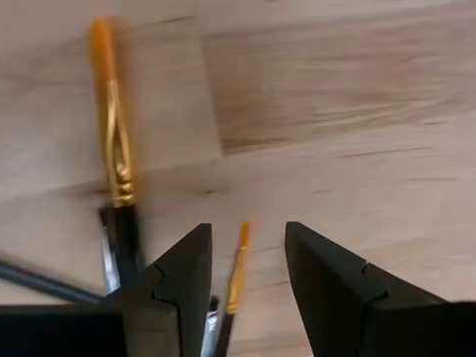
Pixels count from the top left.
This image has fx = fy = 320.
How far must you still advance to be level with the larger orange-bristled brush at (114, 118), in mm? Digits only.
6
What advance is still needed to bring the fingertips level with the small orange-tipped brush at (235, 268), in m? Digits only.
0.006
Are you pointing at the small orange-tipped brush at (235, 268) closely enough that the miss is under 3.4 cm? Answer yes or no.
yes
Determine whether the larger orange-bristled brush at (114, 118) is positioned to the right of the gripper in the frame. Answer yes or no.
no
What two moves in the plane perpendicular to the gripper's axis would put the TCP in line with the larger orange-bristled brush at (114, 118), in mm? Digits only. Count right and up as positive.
(-45, 38)
